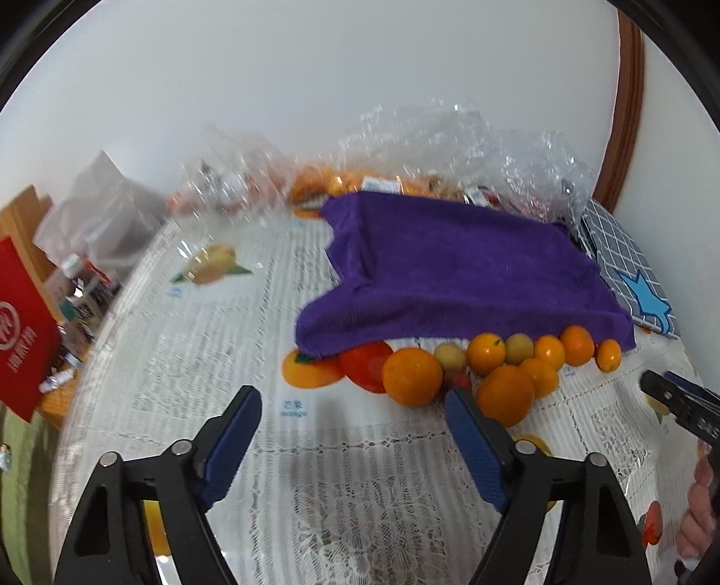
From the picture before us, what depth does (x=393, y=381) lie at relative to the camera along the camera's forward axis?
0.168 m

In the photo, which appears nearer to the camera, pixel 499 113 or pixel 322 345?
pixel 322 345

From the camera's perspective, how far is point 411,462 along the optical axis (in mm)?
146

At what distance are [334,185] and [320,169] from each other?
4.1 centimetres

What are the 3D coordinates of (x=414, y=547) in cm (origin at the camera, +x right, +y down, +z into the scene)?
(3.1, 13.4, 10.2)

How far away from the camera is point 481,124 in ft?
1.383

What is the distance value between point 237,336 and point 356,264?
111 mm

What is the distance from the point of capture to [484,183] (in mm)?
404

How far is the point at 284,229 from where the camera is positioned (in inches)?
13.06

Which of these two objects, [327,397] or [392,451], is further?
[327,397]

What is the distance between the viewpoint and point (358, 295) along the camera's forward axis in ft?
0.652

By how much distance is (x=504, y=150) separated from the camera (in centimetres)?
39.8

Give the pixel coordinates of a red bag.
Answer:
[19,327]

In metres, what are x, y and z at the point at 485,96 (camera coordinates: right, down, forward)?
(0.239, -0.379, 0.404)

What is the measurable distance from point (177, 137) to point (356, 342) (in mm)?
494

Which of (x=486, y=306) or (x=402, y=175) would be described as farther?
(x=402, y=175)

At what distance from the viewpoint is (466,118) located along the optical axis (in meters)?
0.421

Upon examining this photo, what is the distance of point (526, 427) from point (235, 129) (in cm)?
56.3
